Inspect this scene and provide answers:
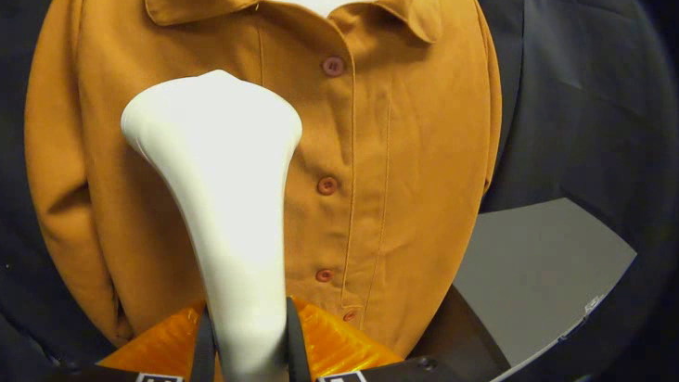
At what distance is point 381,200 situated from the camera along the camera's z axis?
0.831ft

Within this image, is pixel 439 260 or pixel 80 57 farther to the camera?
pixel 439 260

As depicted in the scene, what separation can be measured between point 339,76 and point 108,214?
0.187 meters

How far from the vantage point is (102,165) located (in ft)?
0.470

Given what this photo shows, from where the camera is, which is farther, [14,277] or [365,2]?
[14,277]

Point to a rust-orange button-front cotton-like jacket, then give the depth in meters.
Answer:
[369, 159], 0.231 meters

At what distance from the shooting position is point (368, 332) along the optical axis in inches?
12.80

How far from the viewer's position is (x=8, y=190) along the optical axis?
36.1 cm

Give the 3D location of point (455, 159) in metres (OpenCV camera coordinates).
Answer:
(0.111, -0.031, 0.270)

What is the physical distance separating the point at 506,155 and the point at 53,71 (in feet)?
4.044

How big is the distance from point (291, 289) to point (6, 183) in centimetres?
67.3

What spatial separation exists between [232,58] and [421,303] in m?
0.339

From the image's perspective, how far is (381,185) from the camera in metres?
0.247

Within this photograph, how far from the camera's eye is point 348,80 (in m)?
0.192

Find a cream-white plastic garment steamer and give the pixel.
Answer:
(222,197)

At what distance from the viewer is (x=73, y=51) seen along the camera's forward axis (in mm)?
113

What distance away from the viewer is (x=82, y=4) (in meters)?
0.101

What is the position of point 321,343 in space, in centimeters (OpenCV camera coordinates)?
(-0.2, 6.5, 10.0)

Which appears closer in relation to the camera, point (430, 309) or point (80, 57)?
point (80, 57)
